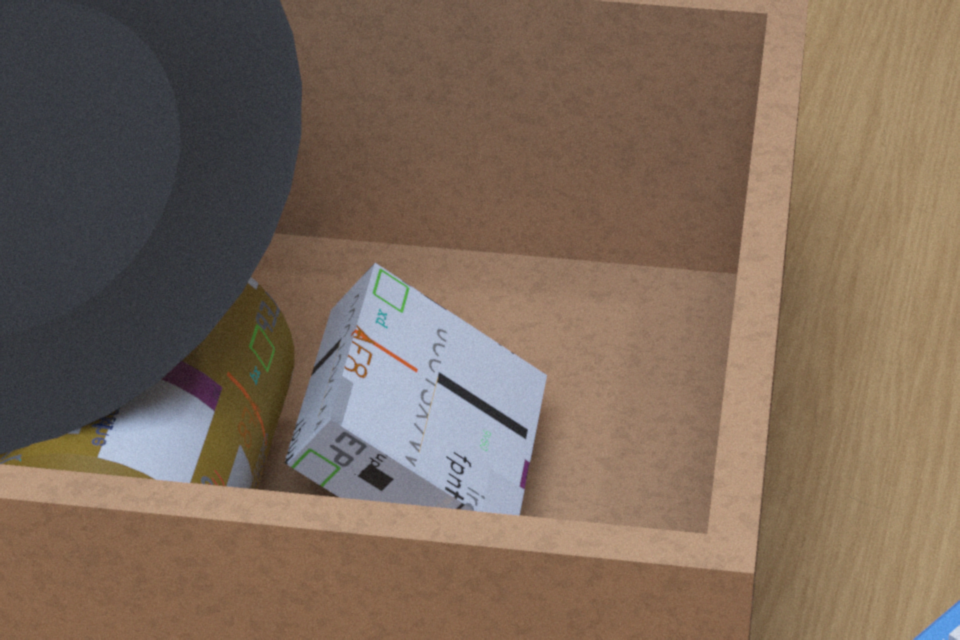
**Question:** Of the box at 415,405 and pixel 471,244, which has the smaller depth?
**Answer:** box at 415,405

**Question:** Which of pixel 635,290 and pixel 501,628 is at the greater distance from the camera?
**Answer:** pixel 635,290

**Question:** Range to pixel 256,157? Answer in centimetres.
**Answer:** 84.5

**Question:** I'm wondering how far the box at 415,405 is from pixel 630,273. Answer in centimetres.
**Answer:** 16.5

